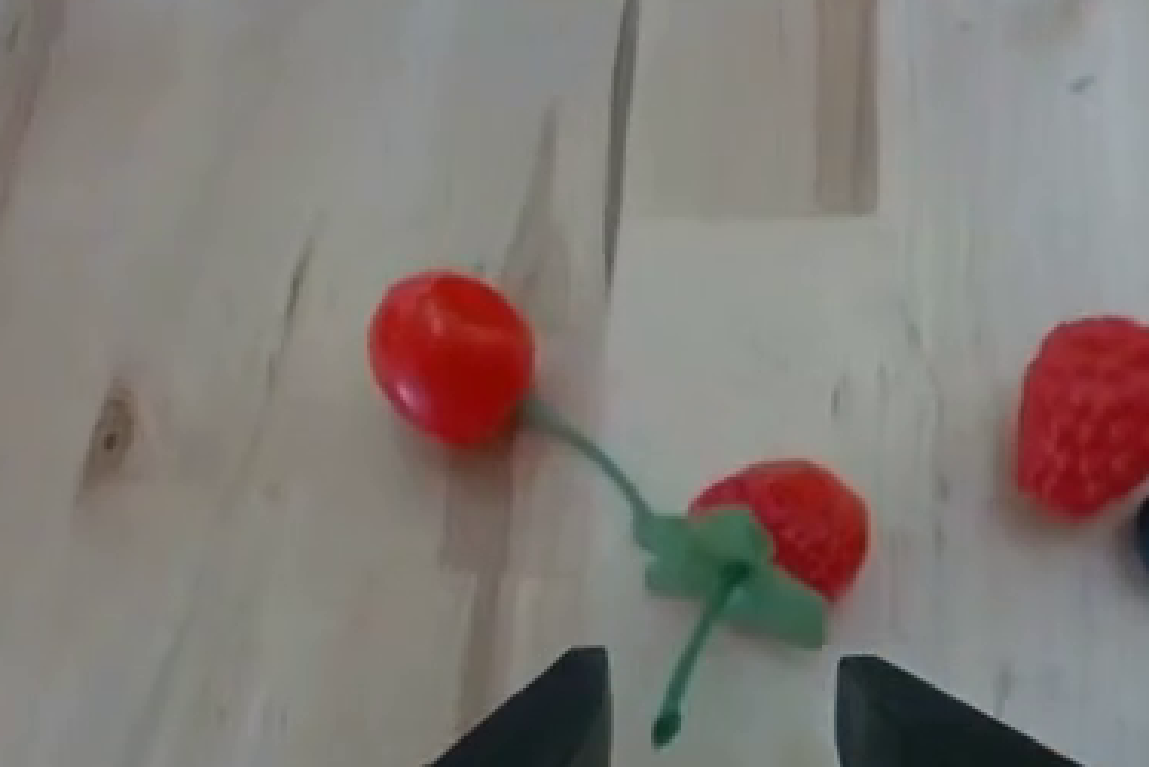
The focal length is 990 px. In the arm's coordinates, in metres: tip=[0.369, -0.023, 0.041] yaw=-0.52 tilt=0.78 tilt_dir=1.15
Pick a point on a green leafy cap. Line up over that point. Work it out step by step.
Green leafy cap: at (786, 603)
Where the gripper would land: (731, 747)
Error right in the image ≈ 0.009 m
Error up in the image ≈ 0.017 m
Image right, in the arm's axes = (cos(yaw), sin(yaw)) = (cos(-0.52), sin(-0.52)) = (0.868, -0.497)
Image up, in the arm's axes = (-sin(yaw), cos(yaw)) = (0.497, 0.868)
Move = error right * image right + error up * image up = 0.009 * (0.868, -0.497) + 0.017 * (0.497, 0.868) = (0.016, 0.010) m
Target = tip + move = (0.369, -0.023) + (0.016, 0.010) = (0.385, -0.013) m
Distance to move = sqrt(0.016^2 + 0.010^2) = 0.019 m
Already lined up (within 0.02 m)? 0.019 < 0.02, so yes
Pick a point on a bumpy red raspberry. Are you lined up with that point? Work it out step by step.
Bumpy red raspberry: at (1107, 417)
Where the gripper would land: (731, 747)
Error right in the image ≈ 0.052 m
Error up in the image ≈ 0.039 m
Image right, in the arm's axes = (cos(yaw), sin(yaw)) = (cos(-0.52), sin(-0.52)) = (0.868, -0.497)
Image up, in the arm's axes = (-sin(yaw), cos(yaw)) = (0.497, 0.868)
Move = error right * image right + error up * image up = 0.052 * (0.868, -0.497) + 0.039 * (0.497, 0.868) = (0.065, 0.008) m
Target = tip + move = (0.369, -0.023) + (0.065, 0.008) = (0.434, -0.015) m
Distance to move = sqrt(0.065^2 + 0.008^2) = 0.065 m
Lined up (within 0.02 m)? 0.065 >= 0.02, so no
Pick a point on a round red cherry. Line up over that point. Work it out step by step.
Round red cherry: at (450, 362)
Where the gripper would land: (731, 747)
Error right in the image ≈ -0.038 m
Error up in the image ≈ 0.052 m
Image right, in the arm's axes = (cos(yaw), sin(yaw)) = (cos(-0.52), sin(-0.52)) = (0.868, -0.497)
Image up, in the arm's axes = (-sin(yaw), cos(yaw)) = (0.497, 0.868)
Move = error right * image right + error up * image up = -0.038 * (0.868, -0.497) + 0.052 * (0.497, 0.868) = (-0.007, 0.064) m
Target = tip + move = (0.369, -0.023) + (-0.007, 0.064) = (0.362, 0.041) m
Distance to move = sqrt((-0.007)^2 + 0.064^2) = 0.064 m
Already lined up (within 0.02 m)? 0.064 >= 0.02, so no
